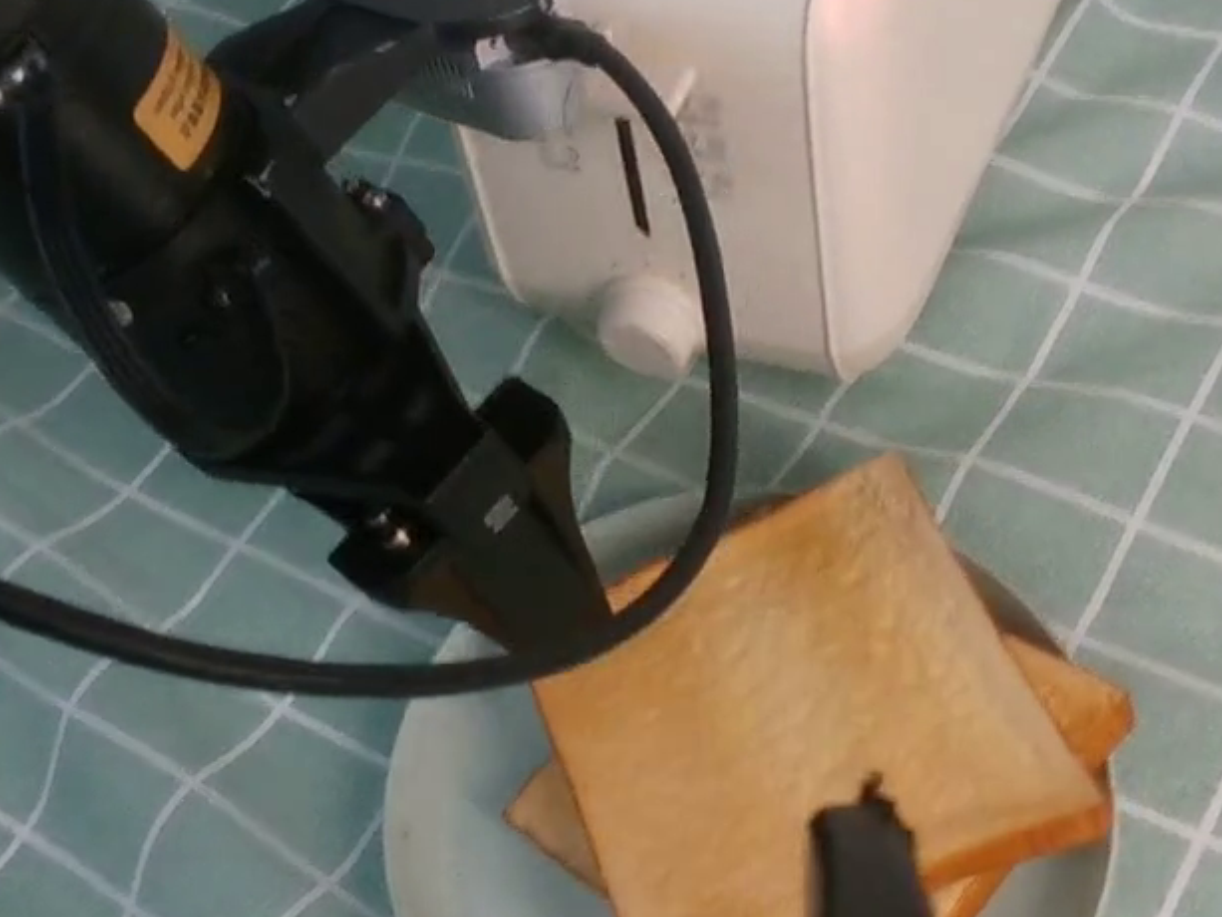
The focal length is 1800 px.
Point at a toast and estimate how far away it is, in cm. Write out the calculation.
Location: (824, 680)
Edges: (583, 820), (1003, 641)
Apparent size = sqrt((1003 - 583)^2 + (820 - 641)^2) = 457 px
True size ≈ 11.3 cm
Depth = focal length * true size / apparent size = 1800 * 11.3 / 457 = 44.5 cm
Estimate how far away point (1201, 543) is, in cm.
49.9
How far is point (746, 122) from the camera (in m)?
0.454
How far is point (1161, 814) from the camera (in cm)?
46.1
